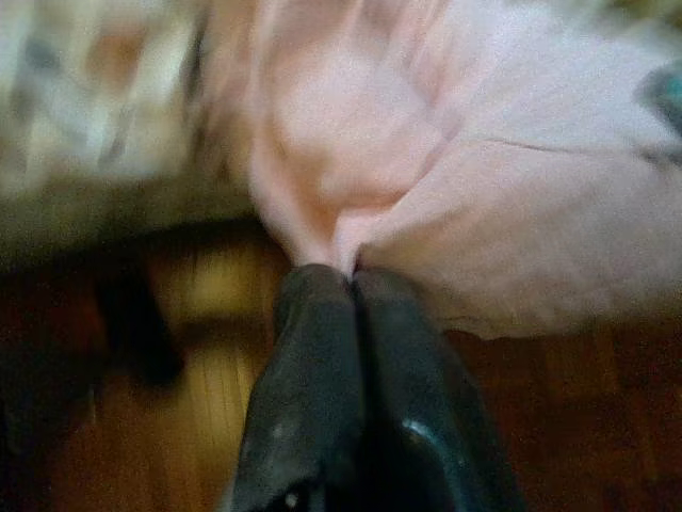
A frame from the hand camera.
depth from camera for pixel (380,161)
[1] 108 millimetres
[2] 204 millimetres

[1] 108 millimetres

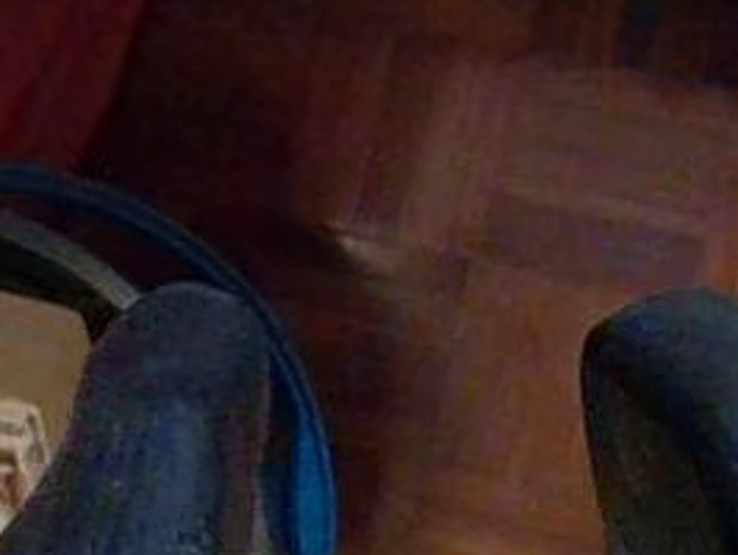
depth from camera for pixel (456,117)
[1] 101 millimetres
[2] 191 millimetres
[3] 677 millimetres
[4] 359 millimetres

[3] 677 millimetres

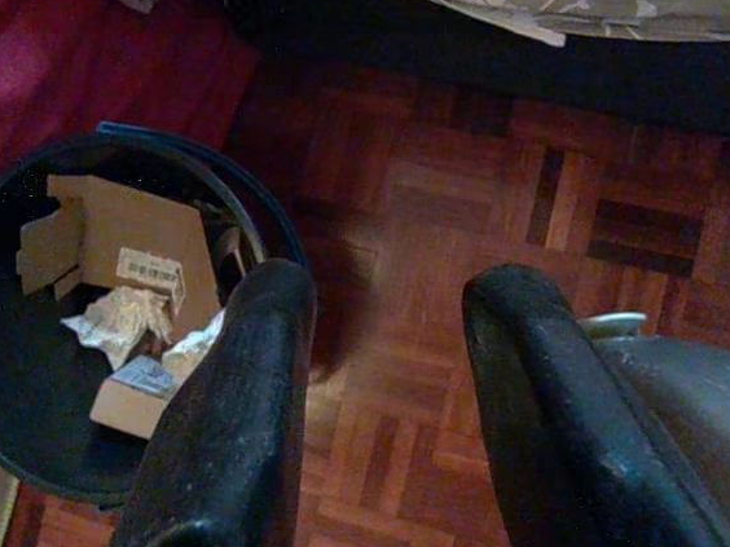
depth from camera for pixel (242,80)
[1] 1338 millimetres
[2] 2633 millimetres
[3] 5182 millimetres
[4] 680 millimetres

[4] 680 millimetres

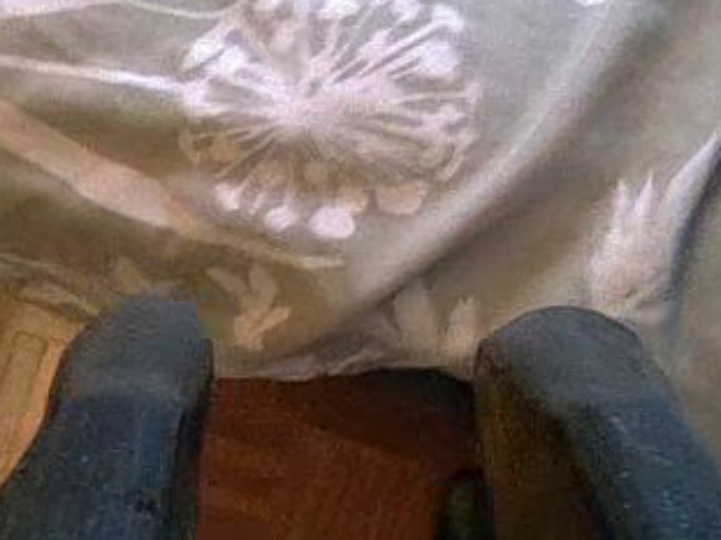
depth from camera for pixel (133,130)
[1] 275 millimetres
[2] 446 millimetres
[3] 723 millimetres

[1] 275 millimetres

